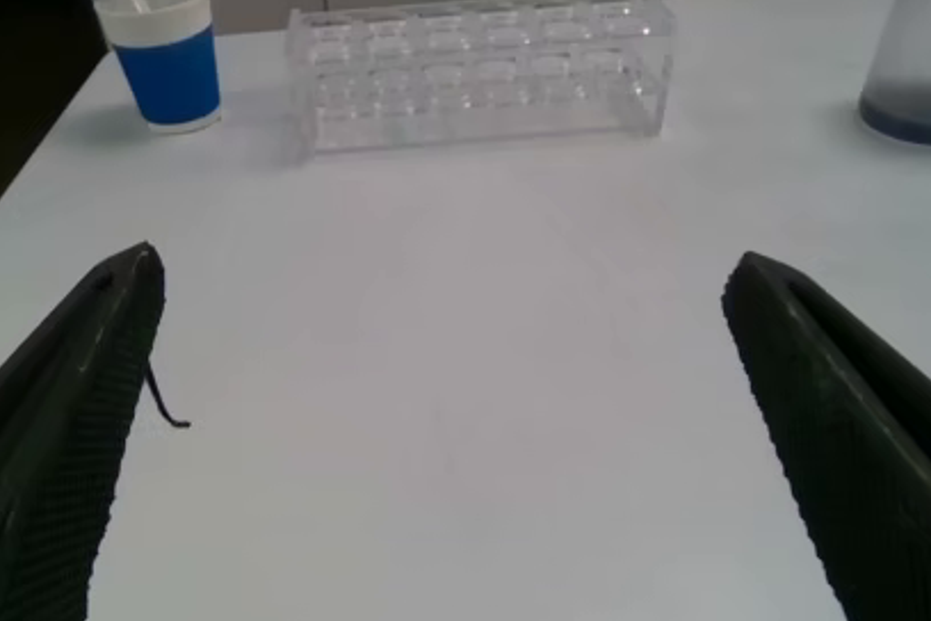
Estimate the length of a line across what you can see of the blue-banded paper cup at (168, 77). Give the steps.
True size ≈ 8.7 cm
Endpoints: (154, 9), (180, 132)
Size in pixels = √((180 − 154)² + (132 − 9)²) = 126 px
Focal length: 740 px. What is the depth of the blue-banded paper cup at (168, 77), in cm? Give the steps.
Depth = focal length × true size / size in pixels = 740 × 8.7 / 126 = 51.1 cm
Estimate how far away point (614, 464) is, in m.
0.292
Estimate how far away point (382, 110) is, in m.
0.482
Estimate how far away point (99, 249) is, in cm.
43.5
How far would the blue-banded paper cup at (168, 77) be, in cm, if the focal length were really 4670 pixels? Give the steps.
Depth = focal length × true size / size in pixels = 4670 × 8.7 / 126 = 322.5 cm
